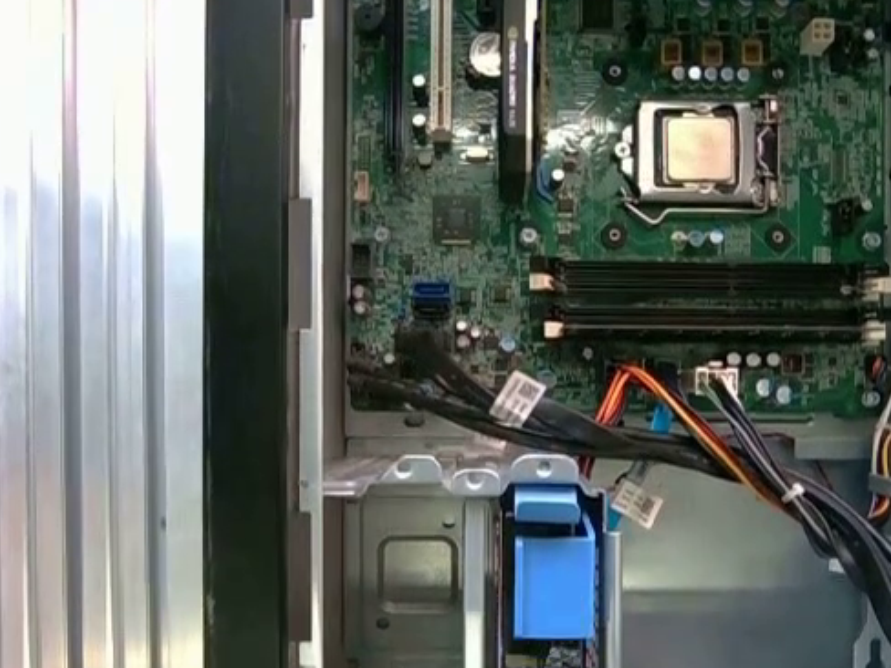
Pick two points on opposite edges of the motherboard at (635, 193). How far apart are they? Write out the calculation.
Physical size: about 24.5 cm
Opposite edges: (351, 193), (886, 193)
Size in pixels = 886 - 351 = 535 px
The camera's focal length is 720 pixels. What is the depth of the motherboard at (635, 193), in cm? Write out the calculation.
Depth = focal length * physical size / size in pixels = 720 * 24.5 / 535 = 33.0 cm
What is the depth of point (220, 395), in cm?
16.8
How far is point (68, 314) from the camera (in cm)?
34.0
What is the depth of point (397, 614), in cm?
34.0
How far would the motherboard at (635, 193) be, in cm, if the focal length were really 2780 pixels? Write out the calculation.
Depth = focal length * physical size / size in pixels = 2780 * 24.5 / 535 = 127.3 cm
